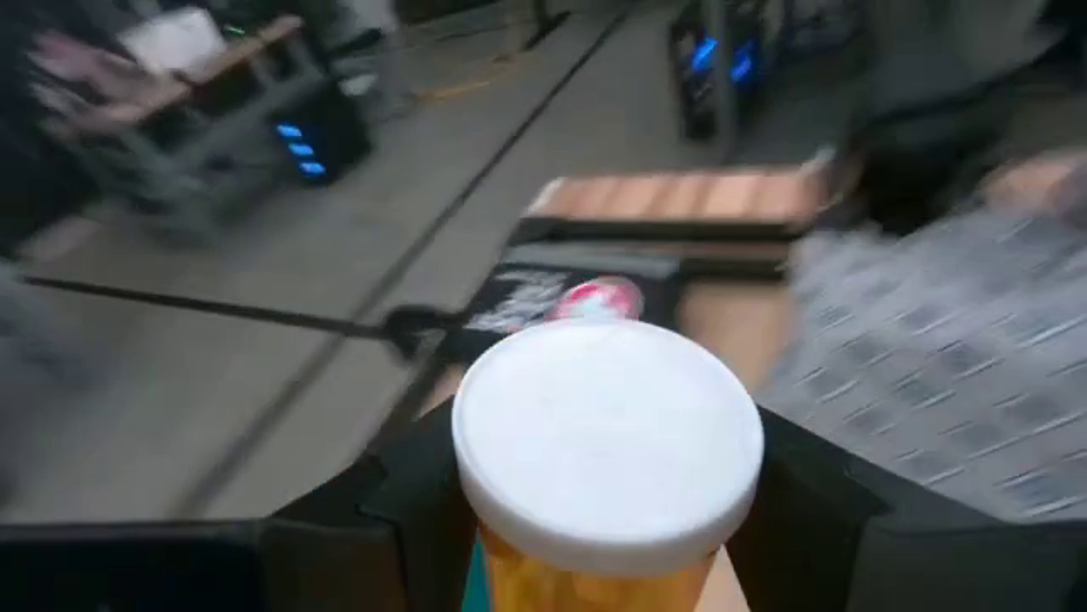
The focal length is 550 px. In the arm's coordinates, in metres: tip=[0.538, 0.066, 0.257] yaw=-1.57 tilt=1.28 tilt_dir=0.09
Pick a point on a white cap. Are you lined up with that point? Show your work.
White cap: pixel (607, 432)
Going straight down, the gripper lands at: (598, 408)
Error right in the image ≈ 0.005 m
Error up in the image ≈ -0.025 m
Image right, in the arm's axes = (cos(yaw), sin(yaw)) = (cos(-1.57), sin(-1.57)) = (0.001, -1.000)
Image up, in the arm's axes = (-sin(yaw), cos(yaw)) = (1.000, 0.001)
Move = error right · image right + error up · image up = 0.005 · (0.001, -1.000) + (-0.025) · (1.000, 0.001) = (-0.025, -0.005) m
Goal = tip + move = (0.538, 0.066) + (-0.025, -0.005) = (0.513, 0.061) m
Distance to move = √((-0.025)² + (-0.005)²) = 0.025 m
Lined up (within 0.02 m)? 0.025 ≥ 0.02, so no
